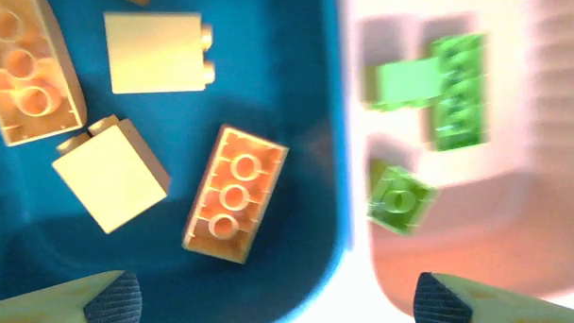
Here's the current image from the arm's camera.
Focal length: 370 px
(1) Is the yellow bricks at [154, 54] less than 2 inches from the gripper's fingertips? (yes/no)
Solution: no
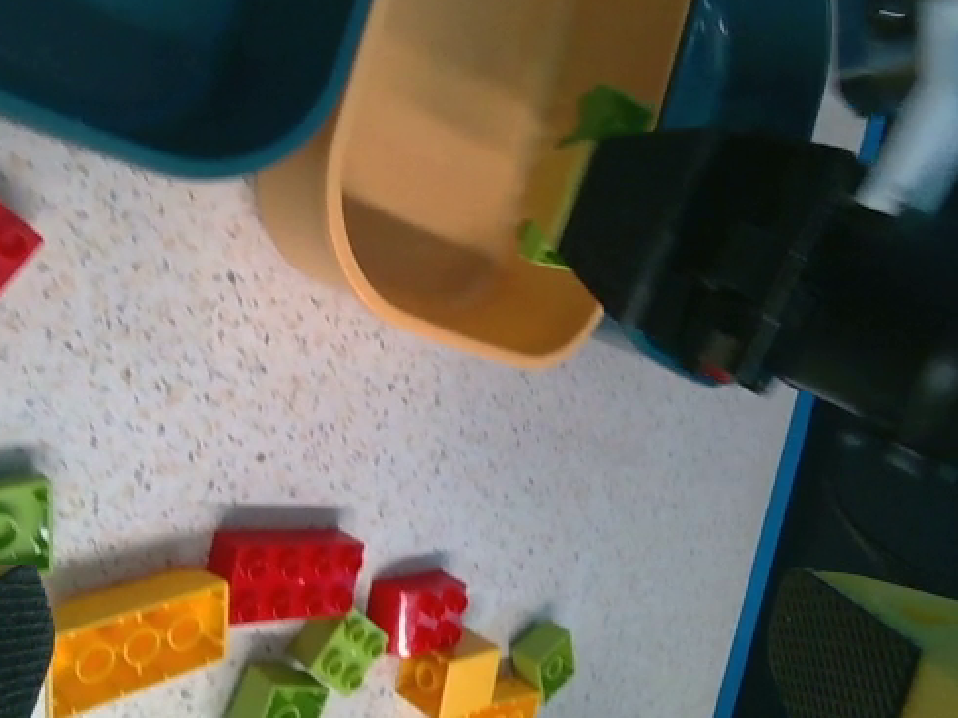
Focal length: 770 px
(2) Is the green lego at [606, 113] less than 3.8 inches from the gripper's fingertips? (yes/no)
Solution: no
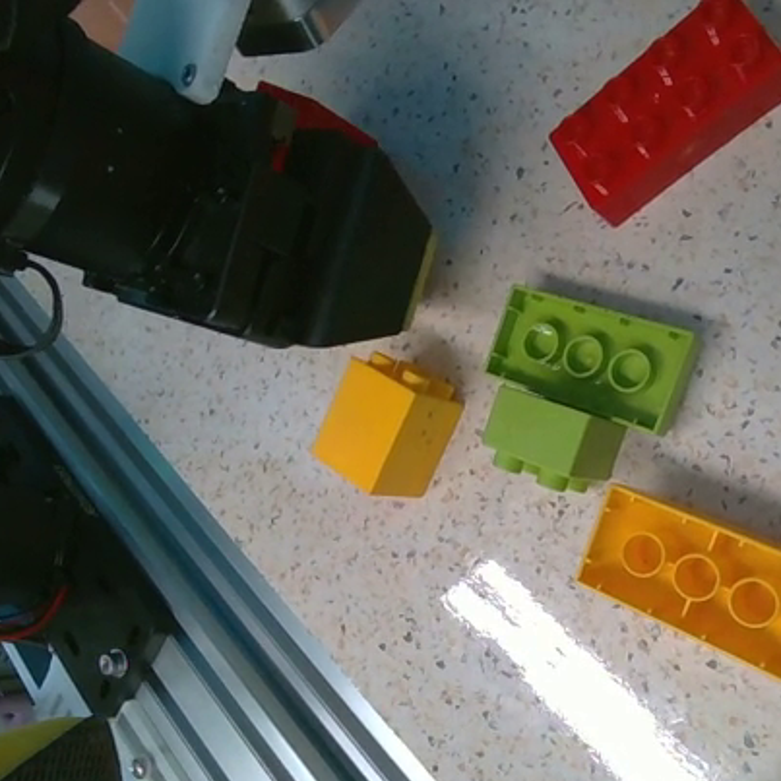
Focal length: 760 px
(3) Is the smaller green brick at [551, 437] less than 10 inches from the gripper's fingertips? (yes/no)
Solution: yes
